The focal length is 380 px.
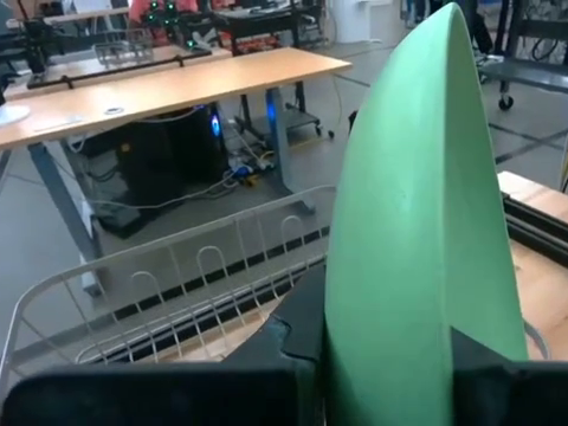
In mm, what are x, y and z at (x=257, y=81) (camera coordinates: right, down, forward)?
(-123, -630, 1846)

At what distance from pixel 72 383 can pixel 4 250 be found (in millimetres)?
2778

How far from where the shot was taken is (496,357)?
5.7 centimetres

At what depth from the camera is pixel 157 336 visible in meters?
0.488

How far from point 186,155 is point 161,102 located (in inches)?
32.22

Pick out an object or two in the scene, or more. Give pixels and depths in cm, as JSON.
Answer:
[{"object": "green plate", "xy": [423, 225], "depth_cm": 6.3}]

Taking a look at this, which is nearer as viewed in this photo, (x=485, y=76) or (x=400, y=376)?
(x=400, y=376)

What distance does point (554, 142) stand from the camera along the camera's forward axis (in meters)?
2.673

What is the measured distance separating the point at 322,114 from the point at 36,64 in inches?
87.12

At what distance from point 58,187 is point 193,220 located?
0.720 meters

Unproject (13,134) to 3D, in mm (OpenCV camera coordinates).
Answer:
(-1039, -304, 1534)

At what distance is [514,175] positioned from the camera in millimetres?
718

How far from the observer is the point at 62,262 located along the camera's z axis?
84.13 inches

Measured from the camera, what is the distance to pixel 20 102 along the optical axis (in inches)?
76.29

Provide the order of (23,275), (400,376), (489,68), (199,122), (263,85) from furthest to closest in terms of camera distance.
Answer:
(489,68) → (199,122) → (23,275) → (263,85) → (400,376)

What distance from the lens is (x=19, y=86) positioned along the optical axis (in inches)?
82.57

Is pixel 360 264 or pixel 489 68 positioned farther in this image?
pixel 489 68

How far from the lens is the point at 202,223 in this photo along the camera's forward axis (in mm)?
2295
